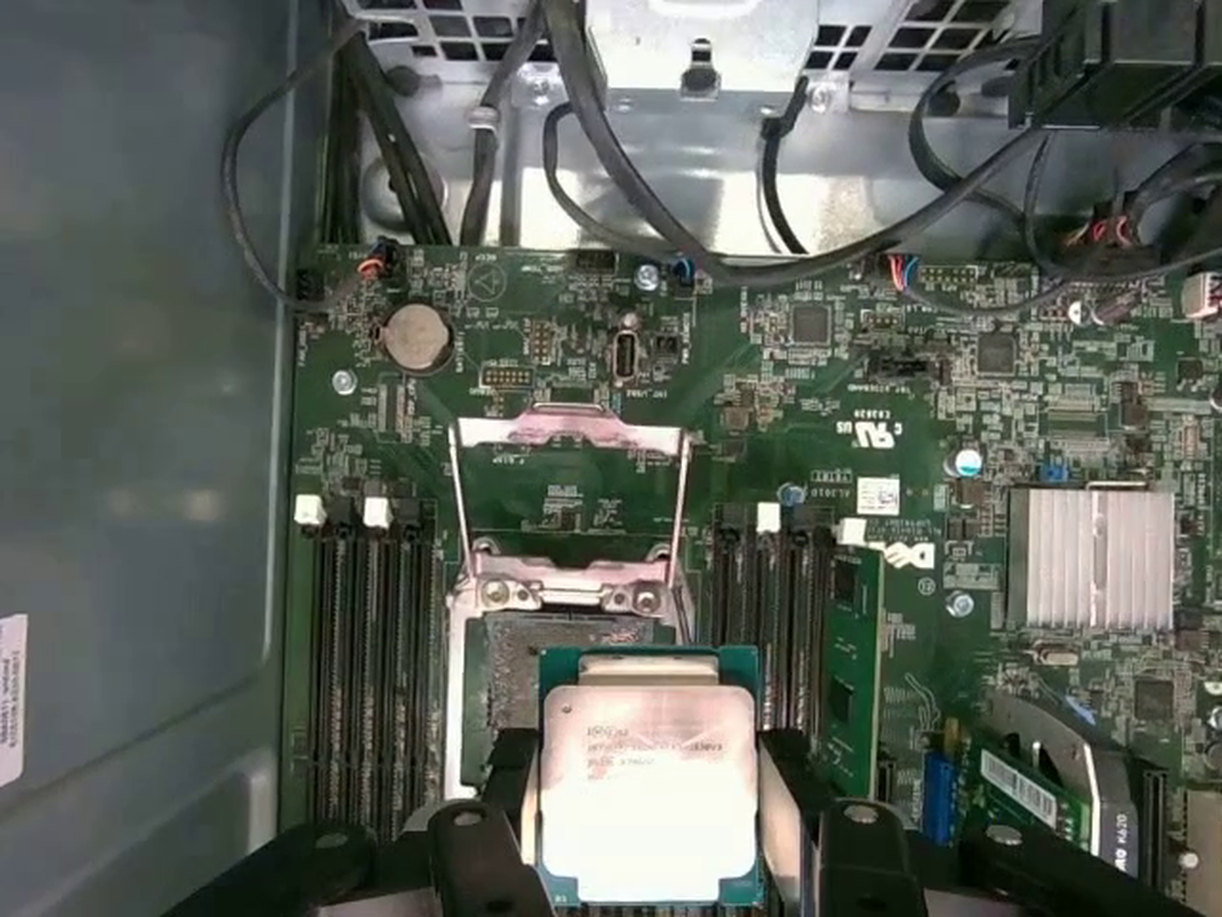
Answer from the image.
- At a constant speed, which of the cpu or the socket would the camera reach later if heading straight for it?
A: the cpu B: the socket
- B
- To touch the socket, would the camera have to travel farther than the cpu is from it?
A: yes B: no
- A
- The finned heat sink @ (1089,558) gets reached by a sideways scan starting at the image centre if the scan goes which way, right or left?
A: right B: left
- A
